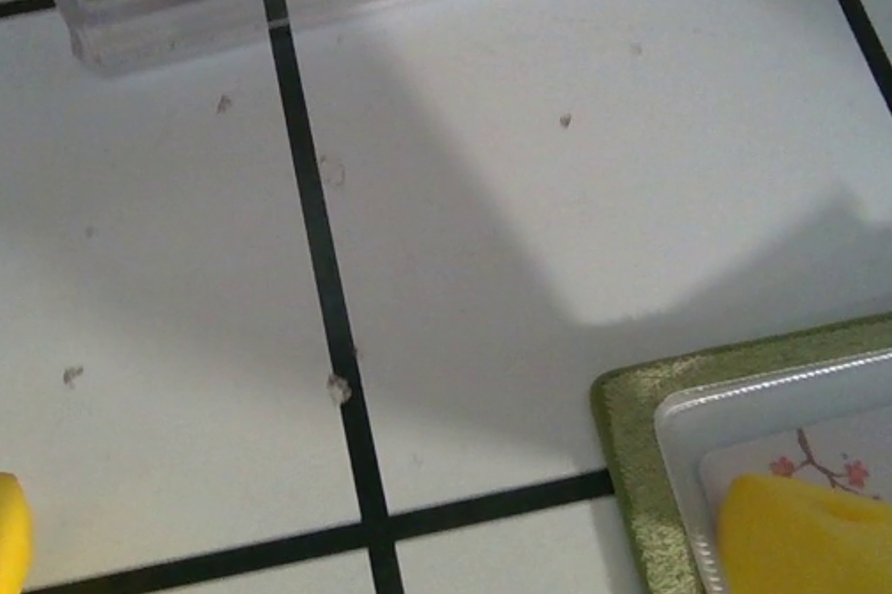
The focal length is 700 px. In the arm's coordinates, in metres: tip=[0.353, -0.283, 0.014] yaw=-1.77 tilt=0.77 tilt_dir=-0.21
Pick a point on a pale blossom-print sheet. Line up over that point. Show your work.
Pale blossom-print sheet: pixel (815, 456)
Spot straight below the gripper: (370, 509)
Offset right in the picture ≈ 0.064 m
Offset up in the picture ≈ 0.007 m
Picture right, in the arm's axes = (cos(yaw), sin(yaw)) = (cos(-1.77), sin(-1.77)) = (-0.198, -0.980)
Picture up, in the arm's axes = (-sin(yaw), cos(yaw)) = (0.980, -0.198)
Move = offset right * picture right + offset up * picture up = 0.064 * (-0.198, -0.980) + 0.007 * (0.980, -0.198) = (-0.006, -0.064) m
Target = tip + move = (0.353, -0.283) + (-0.006, -0.064) = (0.347, -0.347) m
Length of the move = sqrt((-0.006)^2 + (-0.064)^2) = 0.064 m
Already lined up (within 0.02 m)? 0.064 >= 0.02, so no
